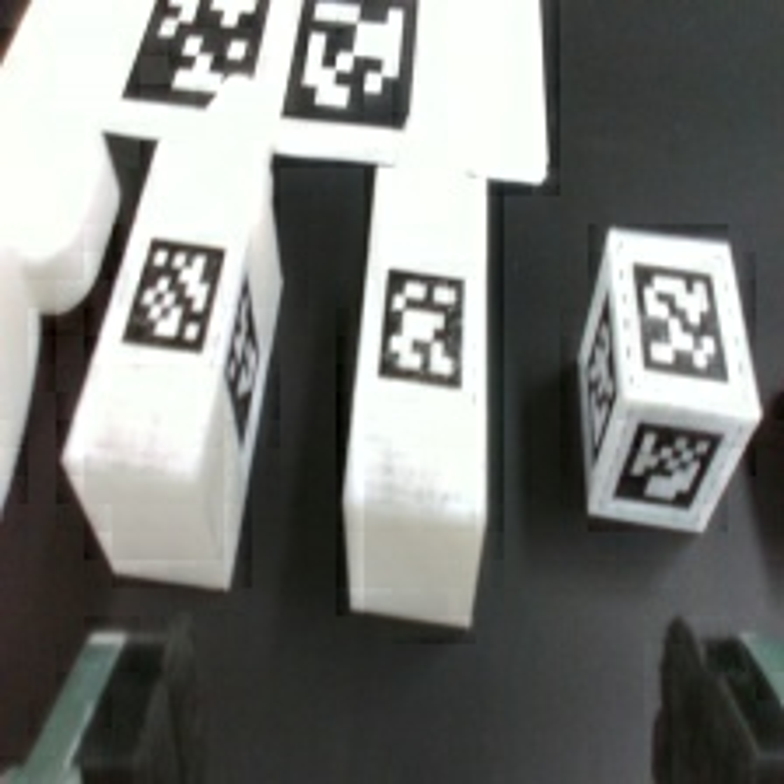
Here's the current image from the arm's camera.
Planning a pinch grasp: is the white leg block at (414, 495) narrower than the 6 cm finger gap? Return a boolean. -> true
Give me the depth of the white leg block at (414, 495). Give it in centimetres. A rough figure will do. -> 12 cm
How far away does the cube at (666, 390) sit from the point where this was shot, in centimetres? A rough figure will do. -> 13 cm
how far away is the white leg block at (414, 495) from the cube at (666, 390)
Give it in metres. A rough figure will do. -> 0.06 m
